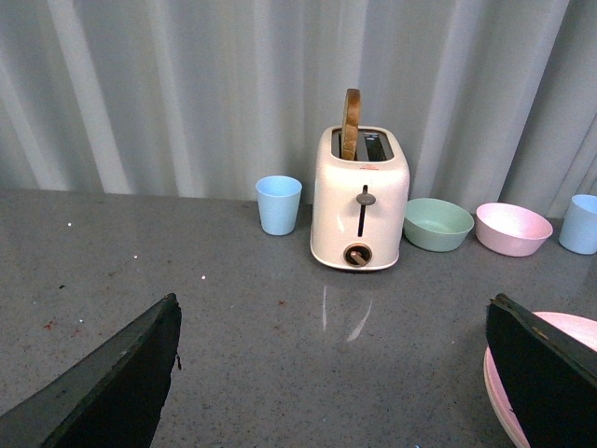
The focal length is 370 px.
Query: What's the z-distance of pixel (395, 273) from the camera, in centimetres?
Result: 56.9 centimetres
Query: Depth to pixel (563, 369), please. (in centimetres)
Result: 7.4 centimetres
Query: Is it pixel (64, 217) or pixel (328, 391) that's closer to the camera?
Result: pixel (328, 391)
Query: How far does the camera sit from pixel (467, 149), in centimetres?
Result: 67.6 centimetres
